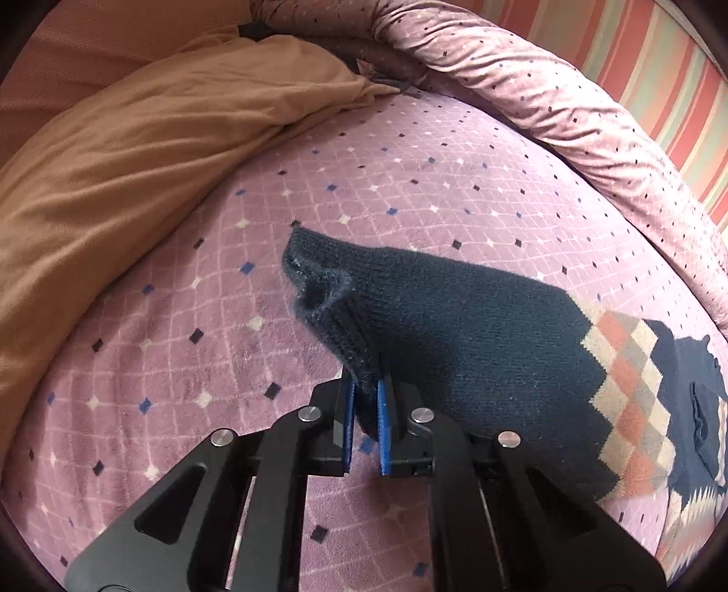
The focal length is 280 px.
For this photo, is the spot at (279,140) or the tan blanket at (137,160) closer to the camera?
the tan blanket at (137,160)

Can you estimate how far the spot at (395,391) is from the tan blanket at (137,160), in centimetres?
roughly 20.8 cm

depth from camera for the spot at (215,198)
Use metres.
roughly 0.186 m

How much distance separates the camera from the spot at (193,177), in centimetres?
roughly 16.5 cm

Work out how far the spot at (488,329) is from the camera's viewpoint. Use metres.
roughly 0.150 m

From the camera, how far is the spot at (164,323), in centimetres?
roughly 12.7 cm

